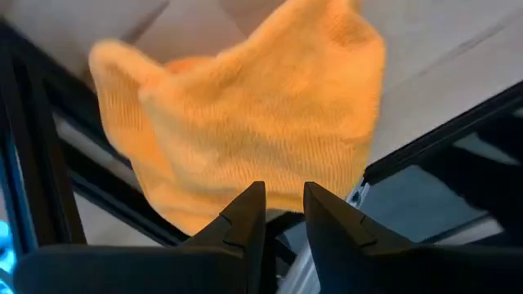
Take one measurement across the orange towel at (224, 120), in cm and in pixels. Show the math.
Real span ≈ 15.4 cm
Edges: (114, 145), (380, 86)
Span in pixels = sqrt((380 - 114)^2 + (145 - 86)^2) = 272 px
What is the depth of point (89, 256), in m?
0.034
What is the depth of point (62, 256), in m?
0.034
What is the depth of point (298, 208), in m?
0.161
